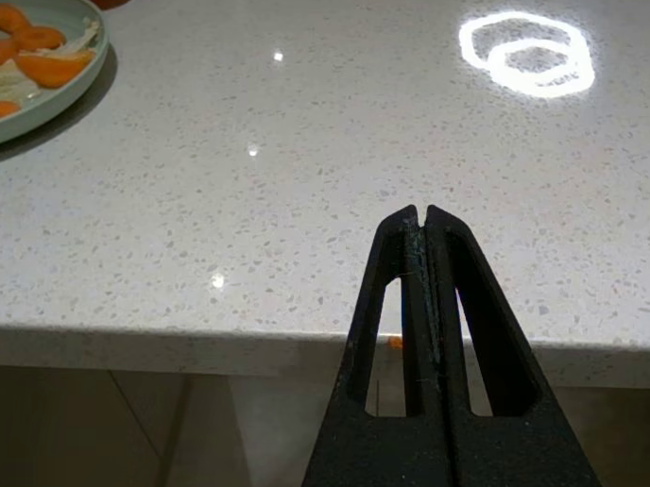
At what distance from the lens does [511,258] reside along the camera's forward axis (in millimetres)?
319

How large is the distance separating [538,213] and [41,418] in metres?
0.579

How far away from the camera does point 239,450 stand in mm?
1200

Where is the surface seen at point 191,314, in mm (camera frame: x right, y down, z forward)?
(-64, 35, 304)

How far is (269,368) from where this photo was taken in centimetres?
30.8

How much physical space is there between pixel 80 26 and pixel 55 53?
3.7 centimetres

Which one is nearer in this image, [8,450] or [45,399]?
[8,450]

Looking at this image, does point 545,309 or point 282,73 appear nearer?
point 545,309

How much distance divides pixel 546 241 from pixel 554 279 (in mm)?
27

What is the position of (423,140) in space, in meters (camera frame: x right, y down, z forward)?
(0.063, -0.065, 0.390)

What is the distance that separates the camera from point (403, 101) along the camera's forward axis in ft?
1.380

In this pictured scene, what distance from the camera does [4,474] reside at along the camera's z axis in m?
0.614

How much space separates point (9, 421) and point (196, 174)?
1.306 feet

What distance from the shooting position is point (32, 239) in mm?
345

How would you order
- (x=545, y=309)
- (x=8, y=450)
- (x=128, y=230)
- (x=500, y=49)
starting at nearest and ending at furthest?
1. (x=545, y=309)
2. (x=128, y=230)
3. (x=500, y=49)
4. (x=8, y=450)

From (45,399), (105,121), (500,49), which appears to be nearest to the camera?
(105,121)

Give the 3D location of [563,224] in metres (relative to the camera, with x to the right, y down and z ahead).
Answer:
(0.132, -0.011, 0.334)

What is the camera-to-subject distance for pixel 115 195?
36.6 centimetres

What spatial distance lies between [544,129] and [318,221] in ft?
0.543

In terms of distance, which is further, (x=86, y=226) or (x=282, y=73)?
(x=282, y=73)

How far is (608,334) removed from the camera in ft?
0.928

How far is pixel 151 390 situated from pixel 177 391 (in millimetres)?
144

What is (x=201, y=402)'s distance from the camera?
127.9 centimetres
